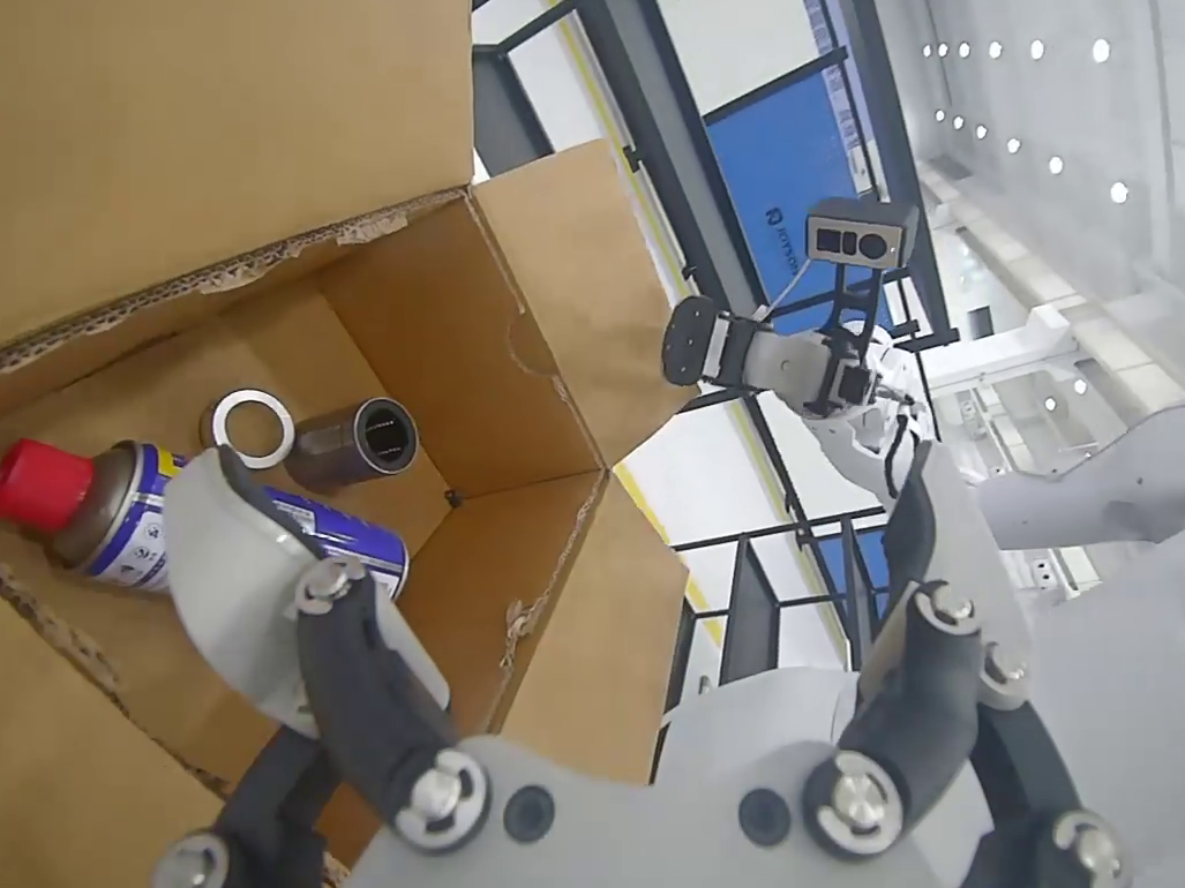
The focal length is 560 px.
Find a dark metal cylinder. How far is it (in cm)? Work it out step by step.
Position in the image: (362, 442)
Edge pixels: (338, 410), (361, 480)
Span in the image = √((361 - 338)² + (480 - 410)²) = 74 px
True span ≈ 4.6 cm
Depth = focal length · true span / span in the image = 560 · 4.6 / 74 = 34.8 cm
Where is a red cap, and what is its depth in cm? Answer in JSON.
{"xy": [44, 497], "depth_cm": 20.3}
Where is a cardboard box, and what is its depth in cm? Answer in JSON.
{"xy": [208, 142], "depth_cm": 17.1}
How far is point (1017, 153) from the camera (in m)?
5.043
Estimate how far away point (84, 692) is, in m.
0.131
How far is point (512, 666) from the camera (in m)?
0.294
